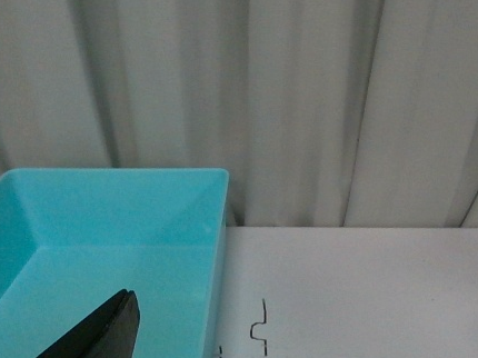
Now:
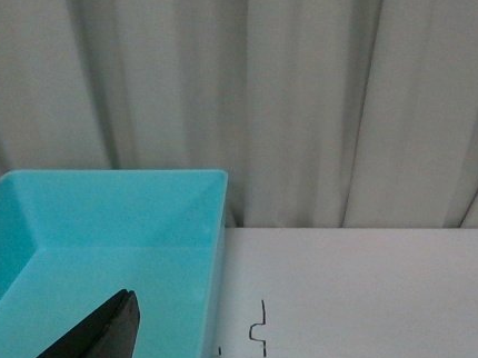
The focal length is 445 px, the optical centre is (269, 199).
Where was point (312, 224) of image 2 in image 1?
[313, 222]
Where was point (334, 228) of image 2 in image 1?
[335, 227]
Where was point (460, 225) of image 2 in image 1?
[461, 224]
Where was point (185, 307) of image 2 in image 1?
[185, 306]
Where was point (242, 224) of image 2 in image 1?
[243, 222]
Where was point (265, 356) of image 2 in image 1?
[266, 355]
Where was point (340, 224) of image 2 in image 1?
[341, 223]
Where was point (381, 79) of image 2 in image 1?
[383, 78]
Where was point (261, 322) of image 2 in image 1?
[262, 321]
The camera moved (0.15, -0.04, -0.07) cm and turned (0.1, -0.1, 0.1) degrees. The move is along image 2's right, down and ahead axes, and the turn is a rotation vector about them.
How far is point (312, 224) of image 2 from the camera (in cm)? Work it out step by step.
Same point in image 1: (313, 222)
Lens distortion: small
With the camera's turn undone = (313, 222) rotated by (-0.1, 0.1, -0.1) degrees = (314, 223)
Parallax in x = 314 - 312 = 2 px, too small to triangulate
Depth by eye ≈ 56.7 cm
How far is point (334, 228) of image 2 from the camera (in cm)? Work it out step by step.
Same point in image 1: (335, 227)
Lens distortion: small
With the camera's turn undone = (335, 227) rotated by (-0.1, 0.1, -0.1) degrees = (336, 228)
Parallax in x = 336 - 334 = 2 px, too small to triangulate
Depth by eye ≈ 56.8 cm
